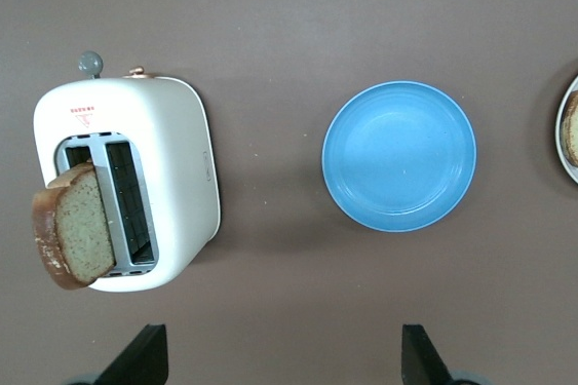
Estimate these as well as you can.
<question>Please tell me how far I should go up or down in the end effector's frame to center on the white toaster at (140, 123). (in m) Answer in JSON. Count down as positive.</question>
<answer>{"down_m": -0.099}</answer>
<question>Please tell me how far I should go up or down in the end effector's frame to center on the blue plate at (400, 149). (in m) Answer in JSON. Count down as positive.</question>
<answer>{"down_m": -0.073}</answer>
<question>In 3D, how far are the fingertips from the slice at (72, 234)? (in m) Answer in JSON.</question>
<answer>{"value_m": 0.277}</answer>
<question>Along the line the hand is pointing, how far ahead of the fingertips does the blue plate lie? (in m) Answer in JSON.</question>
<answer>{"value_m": 0.373}</answer>
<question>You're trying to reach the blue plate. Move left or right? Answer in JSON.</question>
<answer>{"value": "right"}</answer>
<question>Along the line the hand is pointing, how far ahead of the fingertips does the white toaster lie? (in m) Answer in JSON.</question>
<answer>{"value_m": 0.226}</answer>
